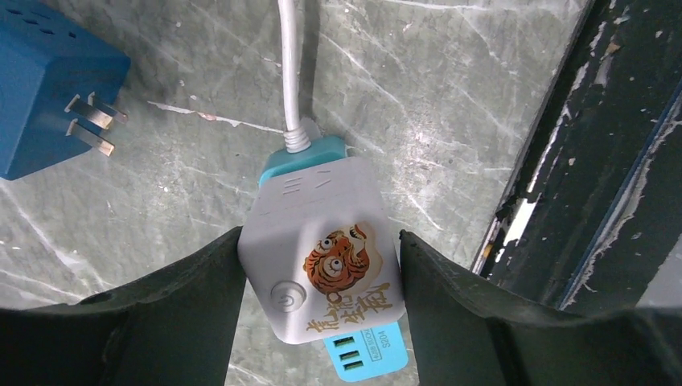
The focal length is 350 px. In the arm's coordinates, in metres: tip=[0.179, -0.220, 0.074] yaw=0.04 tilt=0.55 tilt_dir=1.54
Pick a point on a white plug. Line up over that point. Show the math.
White plug: at (318, 257)
Going straight down, the gripper lands at: (325, 235)
Error right in the image: about -0.003 m
Error up in the image: about 0.004 m
Image right, in the arm's axes = (cos(yaw), sin(yaw)) = (cos(0.04), sin(0.04)) = (0.999, 0.040)
Image up, in the arm's axes = (-sin(yaw), cos(yaw)) = (-0.040, 0.999)
Move = error right * image right + error up * image up = -0.003 * (0.999, 0.040) + 0.004 * (-0.040, 0.999) = (-0.003, 0.004) m
New position = tip + move = (0.179, -0.220) + (-0.003, 0.004) = (0.176, -0.216) m
Distance to move = sqrt((-0.003)^2 + 0.004^2) = 0.005 m
Lined up before moving (within 0.02 m)? 0.005 < 0.02, so yes
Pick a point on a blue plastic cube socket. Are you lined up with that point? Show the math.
Blue plastic cube socket: at (60, 63)
Going straight down, the gripper lands at: (325, 235)
Error right in the image: about -0.102 m
Error up in the image: about 0.069 m
Image right, in the arm's axes = (cos(yaw), sin(yaw)) = (cos(0.04), sin(0.04)) = (0.999, 0.040)
Image up, in the arm's axes = (-sin(yaw), cos(yaw)) = (-0.040, 0.999)
Move = error right * image right + error up * image up = -0.102 * (0.999, 0.040) + 0.069 * (-0.040, 0.999) = (-0.105, 0.065) m
New position = tip + move = (0.179, -0.220) + (-0.105, 0.065) = (0.074, -0.155) m
Distance to move = sqrt((-0.105)^2 + 0.065^2) = 0.123 m
Lined up (within 0.02 m)? 0.123 >= 0.02, so no
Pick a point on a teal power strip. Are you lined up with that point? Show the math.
Teal power strip: at (367, 351)
Going straight down, the gripper lands at: (325, 235)
Error right in the image: about 0.026 m
Error up in the image: about -0.103 m
Image right, in the arm's axes = (cos(yaw), sin(yaw)) = (cos(0.04), sin(0.04)) = (0.999, 0.040)
Image up, in the arm's axes = (-sin(yaw), cos(yaw)) = (-0.040, 0.999)
Move = error right * image right + error up * image up = 0.026 * (0.999, 0.040) + (-0.103) * (-0.040, 0.999) = (0.030, -0.102) m
New position = tip + move = (0.179, -0.220) + (0.030, -0.102) = (0.209, -0.322) m
Distance to move = sqrt(0.030^2 + (-0.102)^2) = 0.106 m
Lined up (within 0.02 m)? 0.106 >= 0.02, so no
